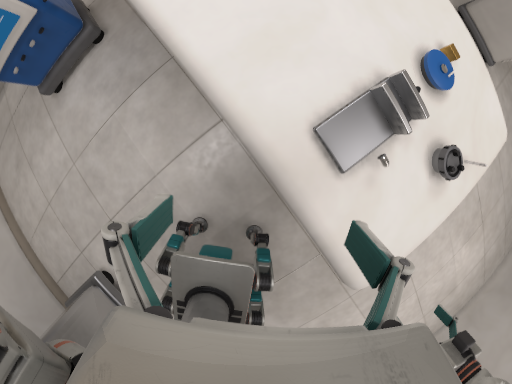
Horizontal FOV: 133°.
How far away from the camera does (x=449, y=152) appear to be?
17.14 inches

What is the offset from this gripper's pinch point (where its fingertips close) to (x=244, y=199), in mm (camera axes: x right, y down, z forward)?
(-71, 19, 1075)

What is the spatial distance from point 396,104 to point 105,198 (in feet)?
5.179

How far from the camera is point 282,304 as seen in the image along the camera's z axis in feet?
4.659

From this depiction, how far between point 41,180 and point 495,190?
13.522 feet

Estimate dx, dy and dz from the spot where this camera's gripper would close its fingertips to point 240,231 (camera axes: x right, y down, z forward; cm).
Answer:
(-9.7, 21.0, 111.8)

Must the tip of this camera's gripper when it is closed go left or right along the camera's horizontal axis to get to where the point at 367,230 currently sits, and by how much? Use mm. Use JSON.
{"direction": "right", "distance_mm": 79}

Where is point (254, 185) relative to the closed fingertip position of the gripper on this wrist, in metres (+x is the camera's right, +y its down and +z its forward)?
(-0.014, -0.060, 1.057)

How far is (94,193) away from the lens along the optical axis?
4.034ft

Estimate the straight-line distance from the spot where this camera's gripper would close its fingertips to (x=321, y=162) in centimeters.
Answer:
37.1

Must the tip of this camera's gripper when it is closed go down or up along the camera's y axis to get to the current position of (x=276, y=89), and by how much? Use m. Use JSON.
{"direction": "up", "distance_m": 0.255}

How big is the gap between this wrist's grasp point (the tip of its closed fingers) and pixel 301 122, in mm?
370

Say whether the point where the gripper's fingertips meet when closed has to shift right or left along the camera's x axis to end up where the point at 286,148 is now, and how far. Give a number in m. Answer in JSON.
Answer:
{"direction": "right", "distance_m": 0.063}

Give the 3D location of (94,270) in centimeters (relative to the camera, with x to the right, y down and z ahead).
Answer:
(-130.1, 63.2, 137.0)

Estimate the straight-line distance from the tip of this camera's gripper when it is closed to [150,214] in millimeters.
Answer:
84

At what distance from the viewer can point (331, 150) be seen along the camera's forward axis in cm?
47.1

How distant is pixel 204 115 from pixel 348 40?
2.877ft

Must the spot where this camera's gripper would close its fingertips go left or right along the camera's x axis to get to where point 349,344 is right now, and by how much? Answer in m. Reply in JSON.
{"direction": "right", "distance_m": 0.018}

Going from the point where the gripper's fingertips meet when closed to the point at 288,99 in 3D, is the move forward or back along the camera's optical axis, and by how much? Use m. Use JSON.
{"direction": "forward", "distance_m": 0.295}

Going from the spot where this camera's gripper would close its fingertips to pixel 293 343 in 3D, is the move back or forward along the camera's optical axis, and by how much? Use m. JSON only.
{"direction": "back", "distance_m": 0.127}
